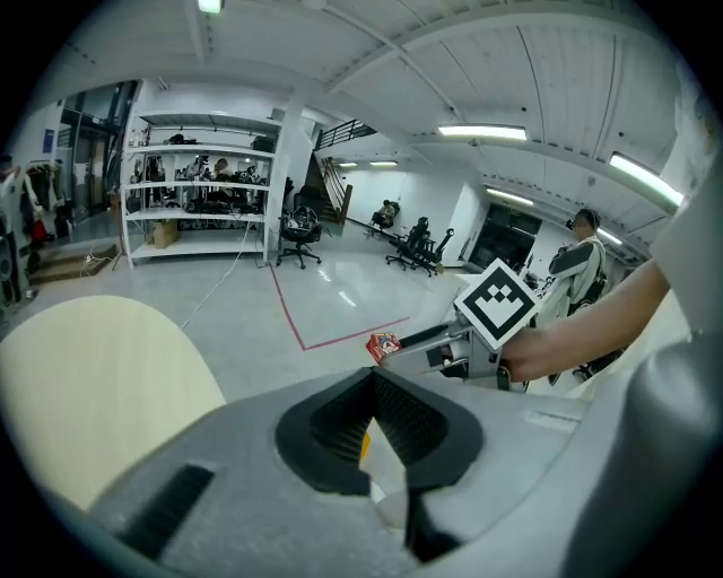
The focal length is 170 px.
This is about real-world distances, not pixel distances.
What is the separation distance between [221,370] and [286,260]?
186.9cm

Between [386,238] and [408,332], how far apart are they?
346.2cm

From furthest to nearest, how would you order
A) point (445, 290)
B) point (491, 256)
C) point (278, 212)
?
point (491, 256) → point (445, 290) → point (278, 212)

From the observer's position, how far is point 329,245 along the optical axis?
3.363 metres

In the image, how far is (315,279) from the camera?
211.4cm

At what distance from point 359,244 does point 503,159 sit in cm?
344.3

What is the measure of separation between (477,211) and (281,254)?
505.0 centimetres

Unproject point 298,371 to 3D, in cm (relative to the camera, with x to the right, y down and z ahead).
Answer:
(-45.0, 53.8, 98.3)

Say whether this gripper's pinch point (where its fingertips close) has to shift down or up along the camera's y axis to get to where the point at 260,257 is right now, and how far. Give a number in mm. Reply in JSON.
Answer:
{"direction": "up", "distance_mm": 496}

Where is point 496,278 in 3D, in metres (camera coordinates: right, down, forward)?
(0.124, -0.010, 0.144)

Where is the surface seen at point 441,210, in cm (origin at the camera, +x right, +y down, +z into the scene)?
(177.5, -192.6, 381.2)

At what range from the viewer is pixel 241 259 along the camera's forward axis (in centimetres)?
201.8

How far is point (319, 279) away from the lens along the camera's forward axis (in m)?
2.139

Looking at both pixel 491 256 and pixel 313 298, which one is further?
pixel 491 256

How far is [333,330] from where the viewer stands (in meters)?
1.428

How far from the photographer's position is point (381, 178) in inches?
191.74

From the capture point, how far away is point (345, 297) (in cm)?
194.3

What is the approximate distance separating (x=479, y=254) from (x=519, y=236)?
4.450 ft

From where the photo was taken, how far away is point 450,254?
14.611 ft

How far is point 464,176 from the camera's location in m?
3.222

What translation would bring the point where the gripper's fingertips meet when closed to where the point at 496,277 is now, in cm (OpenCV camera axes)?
(11.7, -6.4, 3.4)

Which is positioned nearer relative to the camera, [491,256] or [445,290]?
[445,290]

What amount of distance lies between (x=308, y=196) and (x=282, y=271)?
1.207 m

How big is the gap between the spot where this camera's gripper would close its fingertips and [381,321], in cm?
164.6

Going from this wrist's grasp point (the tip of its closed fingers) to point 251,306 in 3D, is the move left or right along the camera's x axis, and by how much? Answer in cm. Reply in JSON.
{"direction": "left", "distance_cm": 106.2}

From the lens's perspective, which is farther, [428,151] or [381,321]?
[428,151]

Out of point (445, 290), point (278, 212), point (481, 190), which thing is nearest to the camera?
point (278, 212)
